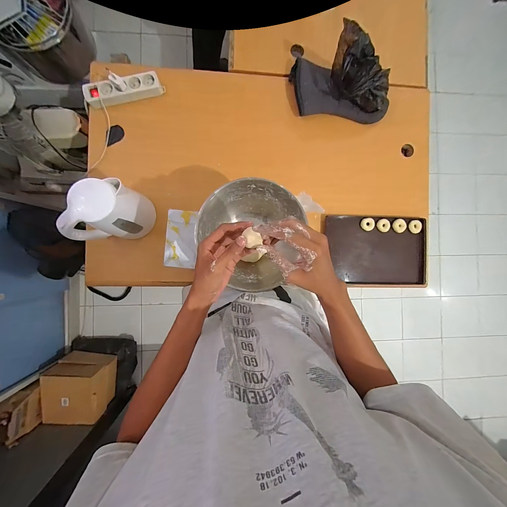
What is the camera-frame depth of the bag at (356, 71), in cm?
65.3
